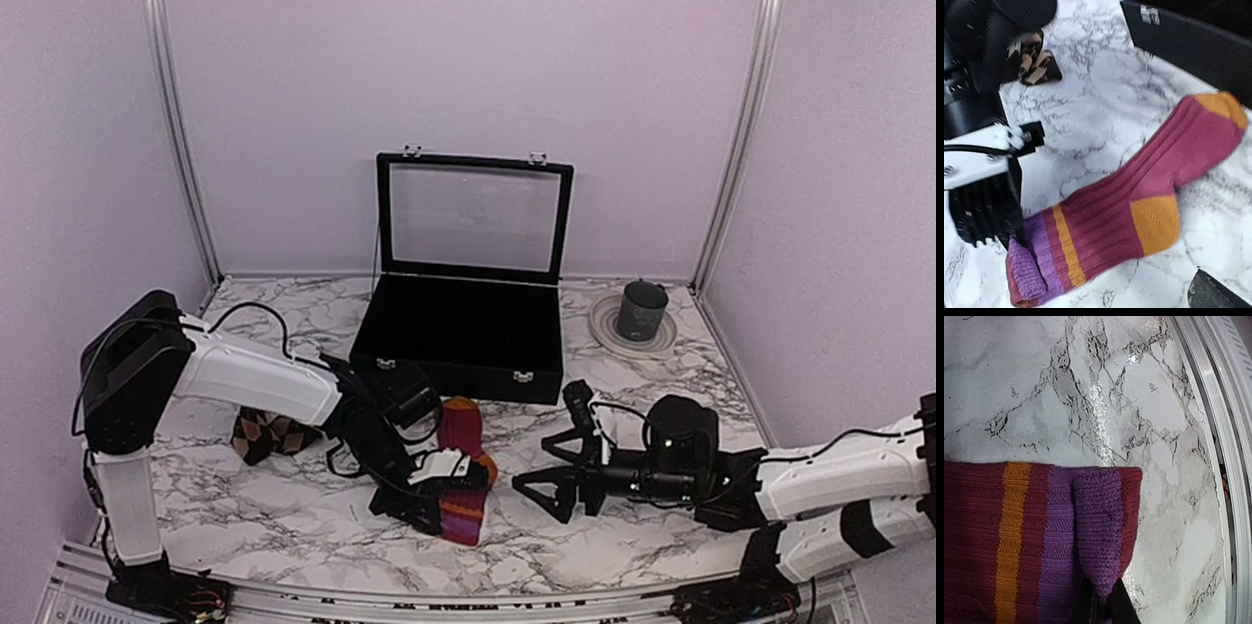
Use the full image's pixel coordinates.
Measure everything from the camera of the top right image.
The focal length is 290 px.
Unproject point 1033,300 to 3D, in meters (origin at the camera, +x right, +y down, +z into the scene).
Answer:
(-0.049, 0.118, 0.205)

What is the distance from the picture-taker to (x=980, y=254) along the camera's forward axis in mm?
257

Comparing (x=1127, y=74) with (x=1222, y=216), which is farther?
(x=1127, y=74)

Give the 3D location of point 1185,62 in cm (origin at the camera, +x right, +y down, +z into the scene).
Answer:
(10.6, -10.7, 32.0)

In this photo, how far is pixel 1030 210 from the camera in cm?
27.7

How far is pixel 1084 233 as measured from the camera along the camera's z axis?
233 millimetres

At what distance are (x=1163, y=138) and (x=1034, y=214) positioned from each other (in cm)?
13.9

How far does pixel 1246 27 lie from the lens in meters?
0.330

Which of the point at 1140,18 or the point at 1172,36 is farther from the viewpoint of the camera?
the point at 1140,18

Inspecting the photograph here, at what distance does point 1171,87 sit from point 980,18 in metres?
0.249

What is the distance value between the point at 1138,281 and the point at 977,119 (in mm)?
170

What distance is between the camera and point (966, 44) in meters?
0.165

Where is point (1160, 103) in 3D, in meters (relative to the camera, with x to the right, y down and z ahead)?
(0.073, -0.058, 0.326)

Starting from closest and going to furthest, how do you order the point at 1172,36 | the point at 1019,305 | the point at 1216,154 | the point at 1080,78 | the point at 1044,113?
the point at 1019,305
the point at 1216,154
the point at 1172,36
the point at 1044,113
the point at 1080,78

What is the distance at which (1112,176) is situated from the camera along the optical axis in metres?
0.253

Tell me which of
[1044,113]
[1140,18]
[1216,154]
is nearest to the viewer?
[1216,154]

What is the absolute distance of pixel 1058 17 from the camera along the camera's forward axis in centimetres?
62.4

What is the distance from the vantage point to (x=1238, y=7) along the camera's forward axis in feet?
1.178

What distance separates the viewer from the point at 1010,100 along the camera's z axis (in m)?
0.431

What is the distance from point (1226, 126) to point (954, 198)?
23.5 cm

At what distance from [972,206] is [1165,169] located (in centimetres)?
16.4

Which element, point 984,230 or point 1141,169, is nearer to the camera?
point 984,230

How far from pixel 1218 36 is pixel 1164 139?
11.3 cm
